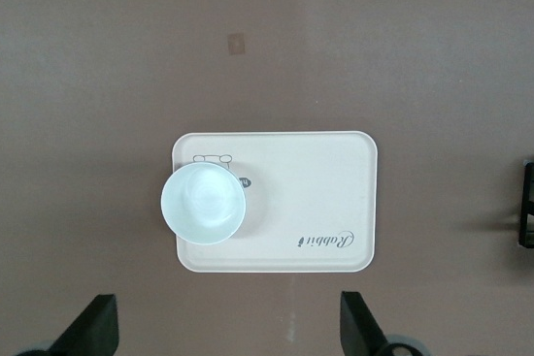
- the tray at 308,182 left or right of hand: right
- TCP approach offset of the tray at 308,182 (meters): 0.408
